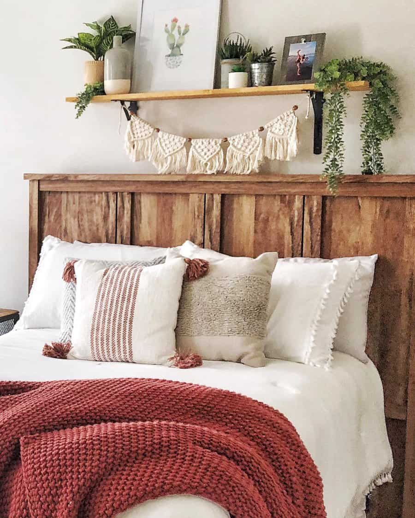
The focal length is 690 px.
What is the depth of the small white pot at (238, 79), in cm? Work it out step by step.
Edge pixels: (228, 80), (248, 80)
True span ~ 7.9 cm
Span in the image = 248 - 228 = 20 px
Depth = focal length * true span / span in the image = 690 * 7.9 / 20 = 272.6 cm
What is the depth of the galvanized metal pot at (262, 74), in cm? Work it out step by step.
Edge pixels: (262, 62), (262, 86)
True span ~ 9.5 cm
Span in the image = 86 - 62 = 24 px
Depth = focal length * true span / span in the image = 690 * 9.5 / 24 = 273.1 cm
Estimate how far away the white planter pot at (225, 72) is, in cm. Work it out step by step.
Edge pixels: (228, 59), (227, 88)
True span ~ 12.0 cm
Span in the image = sqrt((228 - 227)**2 + (88 - 59)**2) = 29 px
Depth = focal length * true span / span in the image = 690 * 12.0 / 29 = 285.5 cm
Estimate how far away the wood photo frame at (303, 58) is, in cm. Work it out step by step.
Edge pixels: (302, 35), (302, 83)
True span ~ 19.1 cm
Span in the image = 83 - 35 = 48 px
Depth = focal length * true span / span in the image = 690 * 19.1 / 48 = 274.6 cm
